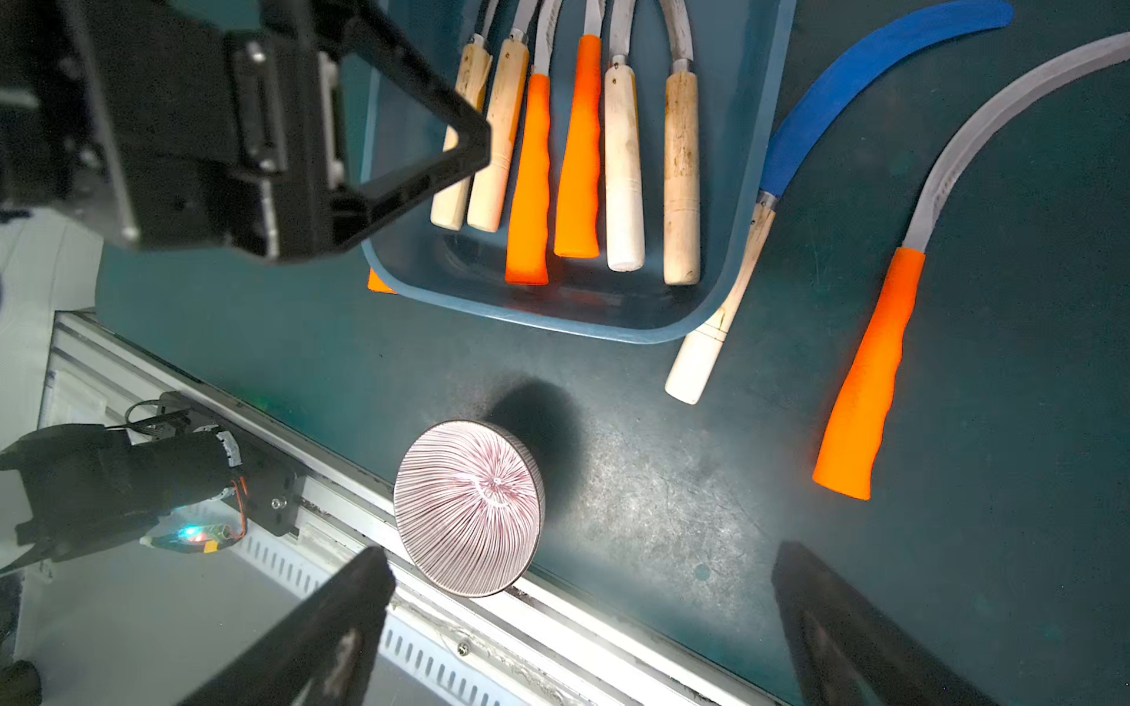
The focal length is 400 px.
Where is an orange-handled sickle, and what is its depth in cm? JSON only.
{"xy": [578, 197], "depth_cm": 28.2}
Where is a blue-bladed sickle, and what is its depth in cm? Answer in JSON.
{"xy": [904, 33], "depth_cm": 24.1}
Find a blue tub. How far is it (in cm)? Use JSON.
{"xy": [445, 268], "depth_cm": 31.0}
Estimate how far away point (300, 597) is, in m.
0.389
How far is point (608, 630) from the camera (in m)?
0.304
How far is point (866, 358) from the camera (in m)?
0.246
